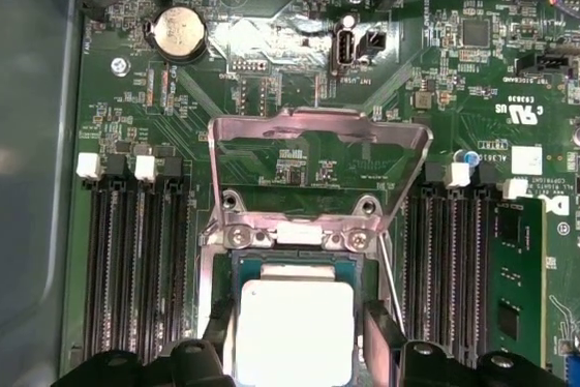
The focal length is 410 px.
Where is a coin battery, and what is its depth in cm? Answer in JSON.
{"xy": [179, 31], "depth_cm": 16.2}
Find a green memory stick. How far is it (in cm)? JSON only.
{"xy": [520, 274], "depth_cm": 14.4}
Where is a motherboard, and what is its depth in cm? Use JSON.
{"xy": [287, 66], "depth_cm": 16.9}
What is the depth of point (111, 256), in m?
0.158
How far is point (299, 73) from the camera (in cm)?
16.9
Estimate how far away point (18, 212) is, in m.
0.133
